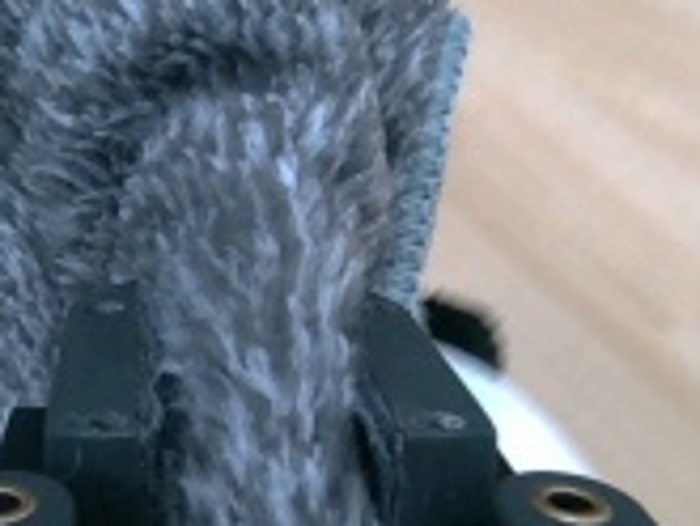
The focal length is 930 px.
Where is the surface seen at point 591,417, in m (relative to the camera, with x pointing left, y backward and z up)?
(-0.064, -0.269, -0.043)

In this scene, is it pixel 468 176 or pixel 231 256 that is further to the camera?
pixel 468 176

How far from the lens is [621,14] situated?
14.74 inches

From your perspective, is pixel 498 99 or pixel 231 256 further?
pixel 498 99

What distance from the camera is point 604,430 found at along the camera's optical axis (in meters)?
0.27

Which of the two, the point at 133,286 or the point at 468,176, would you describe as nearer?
the point at 133,286

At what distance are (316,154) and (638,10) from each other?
315mm

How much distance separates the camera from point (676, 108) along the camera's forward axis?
1.129 ft

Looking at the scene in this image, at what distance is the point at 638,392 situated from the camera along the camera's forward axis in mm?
275

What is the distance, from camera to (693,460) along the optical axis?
10.36 inches

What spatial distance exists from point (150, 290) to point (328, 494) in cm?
2.7

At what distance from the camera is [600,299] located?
29.4 cm

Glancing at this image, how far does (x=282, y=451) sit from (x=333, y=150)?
0.03 metres

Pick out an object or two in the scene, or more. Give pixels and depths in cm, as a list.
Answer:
- fur (222,324): 8.2 cm

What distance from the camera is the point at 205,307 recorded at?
0.272 ft

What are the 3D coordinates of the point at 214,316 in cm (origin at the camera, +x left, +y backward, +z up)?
(1.2, -8.2, -0.5)

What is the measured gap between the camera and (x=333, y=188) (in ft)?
0.30

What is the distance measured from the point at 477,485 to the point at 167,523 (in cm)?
2.5
